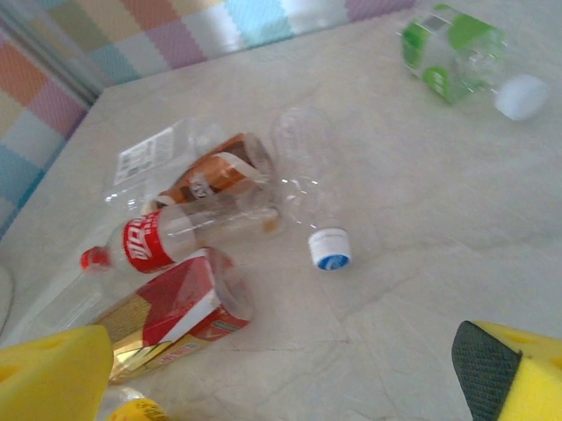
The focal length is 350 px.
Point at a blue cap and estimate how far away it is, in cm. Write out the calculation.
Location: (329, 249)
Opposite edges: (326, 228), (334, 269)
Size in the image = √((334 − 326)² + (269 − 228)²) = 42 px
Physical size ≈ 3.4 cm
Distance = focal length × physical size / size in the image = 350 × 3.4 / 42 = 28.3 cm
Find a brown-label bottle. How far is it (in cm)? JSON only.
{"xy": [211, 175], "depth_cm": 34.7}
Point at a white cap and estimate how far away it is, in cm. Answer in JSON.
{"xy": [520, 95], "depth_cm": 26.4}
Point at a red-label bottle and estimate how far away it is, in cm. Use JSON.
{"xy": [154, 239], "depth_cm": 32.9}
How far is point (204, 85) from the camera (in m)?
0.568
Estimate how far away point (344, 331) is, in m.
0.266
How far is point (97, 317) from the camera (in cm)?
30.4
